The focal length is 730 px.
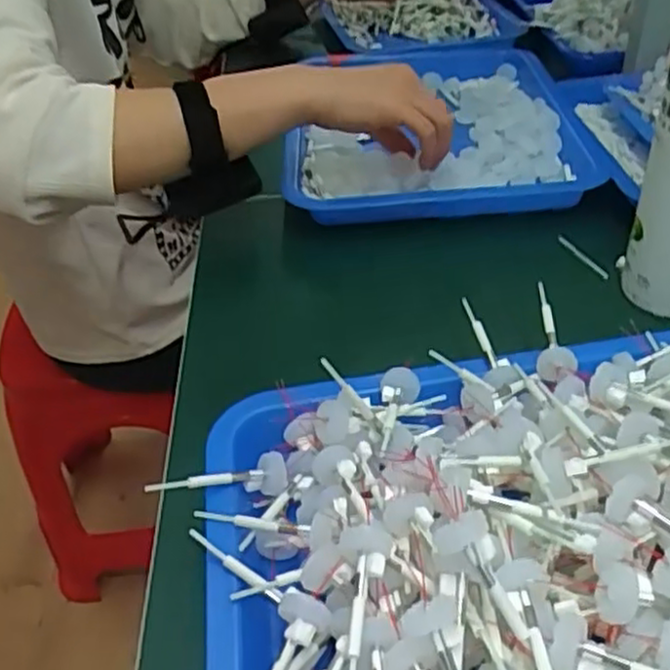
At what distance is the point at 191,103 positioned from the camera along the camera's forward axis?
0.52 metres

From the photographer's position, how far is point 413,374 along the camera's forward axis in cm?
39.8

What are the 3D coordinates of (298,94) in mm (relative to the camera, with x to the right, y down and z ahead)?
(-26, -176, 539)

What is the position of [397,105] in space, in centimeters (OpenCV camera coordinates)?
(4.6, -16.6, 53.1)

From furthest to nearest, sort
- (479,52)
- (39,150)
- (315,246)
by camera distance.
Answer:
(479,52) → (315,246) → (39,150)

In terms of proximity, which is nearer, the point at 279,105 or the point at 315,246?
the point at 279,105

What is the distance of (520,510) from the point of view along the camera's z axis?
0.29 meters

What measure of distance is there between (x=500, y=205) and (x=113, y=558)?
0.86 meters

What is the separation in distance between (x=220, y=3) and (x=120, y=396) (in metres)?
0.51

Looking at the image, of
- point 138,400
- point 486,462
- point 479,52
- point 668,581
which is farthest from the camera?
point 138,400

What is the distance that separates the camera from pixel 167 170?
54.6 centimetres

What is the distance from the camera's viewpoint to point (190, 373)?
0.68 metres

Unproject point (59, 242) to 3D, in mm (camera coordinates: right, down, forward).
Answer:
(-277, -93, 757)

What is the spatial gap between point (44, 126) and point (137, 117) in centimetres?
6.2

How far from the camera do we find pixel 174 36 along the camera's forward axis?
96.1 centimetres

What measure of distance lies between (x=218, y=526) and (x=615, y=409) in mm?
201

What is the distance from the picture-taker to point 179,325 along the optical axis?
86.0cm

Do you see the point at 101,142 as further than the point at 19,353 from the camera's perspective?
No

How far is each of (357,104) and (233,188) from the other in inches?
4.38

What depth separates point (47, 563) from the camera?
51.23 inches

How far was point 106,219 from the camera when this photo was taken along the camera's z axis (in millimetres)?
745

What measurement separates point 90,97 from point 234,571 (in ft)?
1.12

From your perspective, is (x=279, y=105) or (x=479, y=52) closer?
(x=279, y=105)
